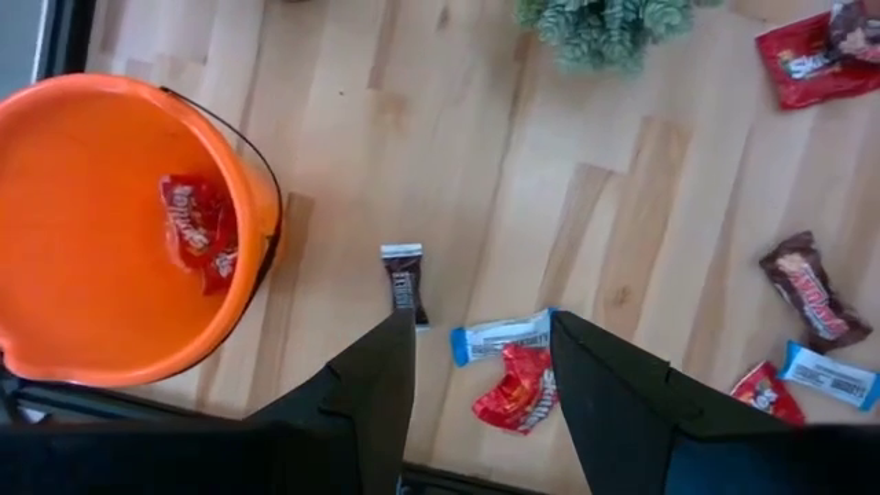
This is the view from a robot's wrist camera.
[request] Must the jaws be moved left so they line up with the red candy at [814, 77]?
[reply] no
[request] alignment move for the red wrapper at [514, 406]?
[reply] 4.6 cm to the right and 18.1 cm down
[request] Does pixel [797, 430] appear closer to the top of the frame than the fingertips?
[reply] no
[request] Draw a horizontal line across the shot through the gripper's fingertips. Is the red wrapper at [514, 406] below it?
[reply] yes
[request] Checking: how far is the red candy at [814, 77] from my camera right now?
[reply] 34.2 cm
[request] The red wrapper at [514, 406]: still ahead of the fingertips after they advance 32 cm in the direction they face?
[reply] no
